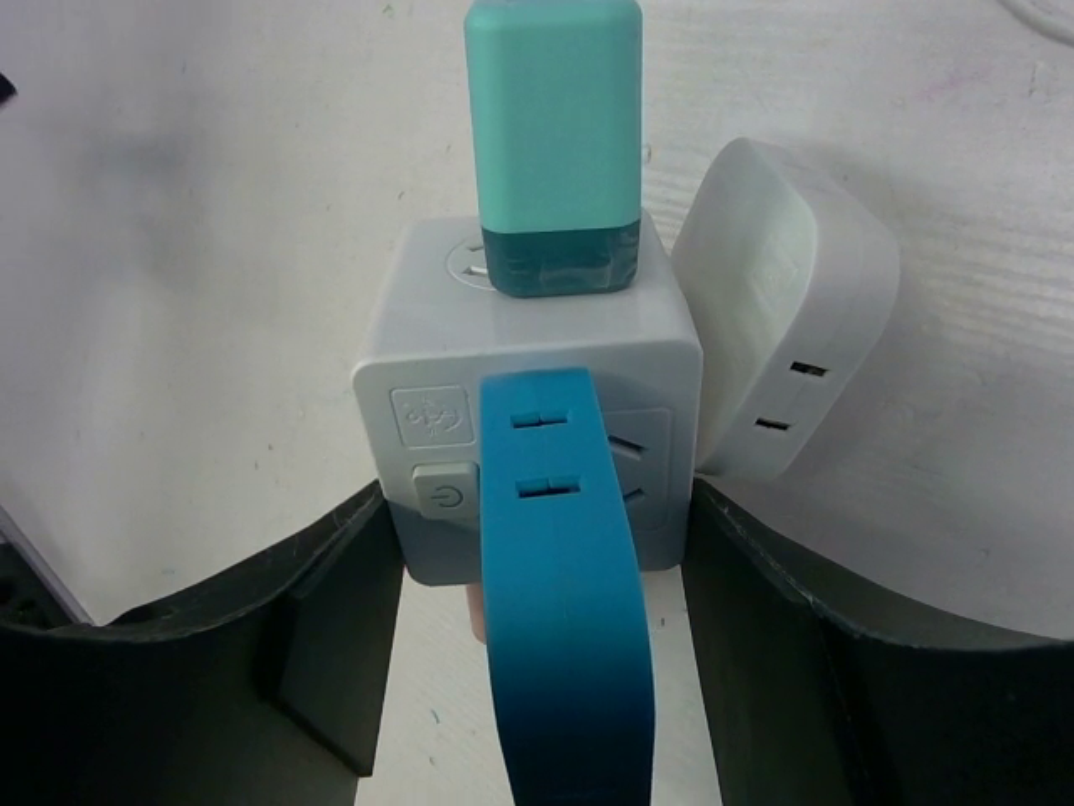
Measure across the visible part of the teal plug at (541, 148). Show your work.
True size ≈ 2.7 cm
Edge pixels: (474, 148), (641, 148)
Size in pixels = 641 - 474 = 167 px
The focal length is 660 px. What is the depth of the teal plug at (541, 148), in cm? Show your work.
Distance = focal length * true size / size in pixels = 660 * 2.7 / 167 = 10.7 cm
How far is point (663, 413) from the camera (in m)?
0.11
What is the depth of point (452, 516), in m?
0.12
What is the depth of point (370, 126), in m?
0.25
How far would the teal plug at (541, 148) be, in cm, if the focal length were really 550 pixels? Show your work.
Distance = focal length * true size / size in pixels = 550 * 2.7 / 167 = 8.9 cm
